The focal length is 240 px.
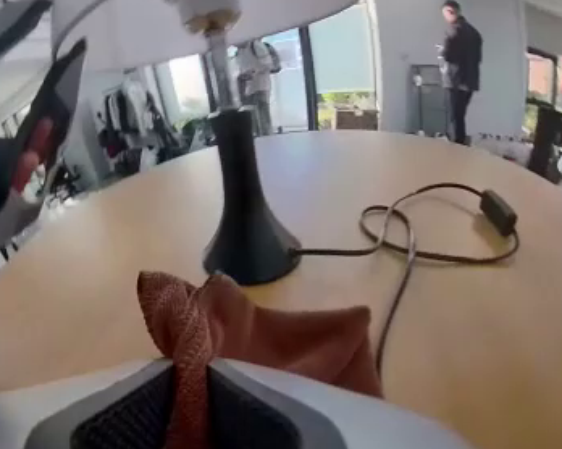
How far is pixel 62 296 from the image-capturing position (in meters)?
0.17

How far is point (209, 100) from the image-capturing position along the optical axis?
3604 millimetres

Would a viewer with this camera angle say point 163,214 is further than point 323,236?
Yes

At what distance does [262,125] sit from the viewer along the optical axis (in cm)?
302.7

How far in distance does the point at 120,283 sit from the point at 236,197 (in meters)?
0.13

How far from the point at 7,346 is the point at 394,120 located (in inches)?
151.83

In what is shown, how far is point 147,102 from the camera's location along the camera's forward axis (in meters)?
3.27

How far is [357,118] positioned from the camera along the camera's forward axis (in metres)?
3.19

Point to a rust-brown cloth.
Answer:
[272, 336]

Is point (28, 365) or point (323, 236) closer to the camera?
point (28, 365)

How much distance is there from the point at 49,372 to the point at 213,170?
42.7 centimetres

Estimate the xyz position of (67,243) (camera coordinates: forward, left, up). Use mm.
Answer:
(257, 301, -23)

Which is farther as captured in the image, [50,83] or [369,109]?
[369,109]

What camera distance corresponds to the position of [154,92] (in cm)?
336.0

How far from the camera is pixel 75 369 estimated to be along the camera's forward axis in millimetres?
105

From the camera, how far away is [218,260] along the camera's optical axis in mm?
200

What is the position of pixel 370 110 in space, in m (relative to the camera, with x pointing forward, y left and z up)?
(3.129, -1.202, 1.433)

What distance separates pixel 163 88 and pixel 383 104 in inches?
130.75
